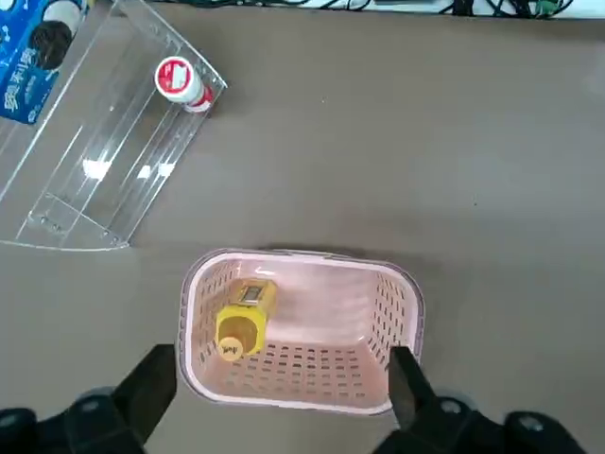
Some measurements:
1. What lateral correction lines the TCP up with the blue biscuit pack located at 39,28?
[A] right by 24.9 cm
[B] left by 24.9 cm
[B]
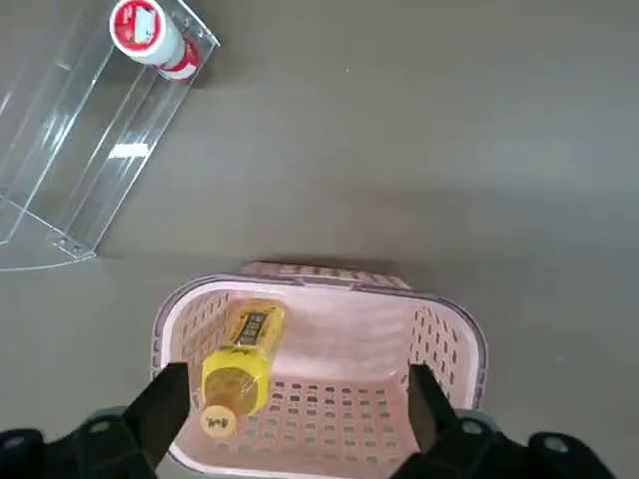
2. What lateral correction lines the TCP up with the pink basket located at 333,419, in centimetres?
right by 1.8 cm
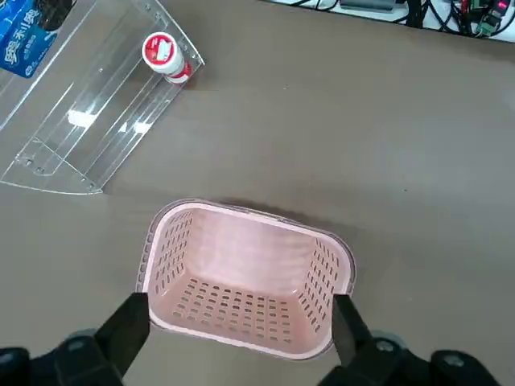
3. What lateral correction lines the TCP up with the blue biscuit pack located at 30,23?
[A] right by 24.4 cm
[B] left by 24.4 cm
[B]
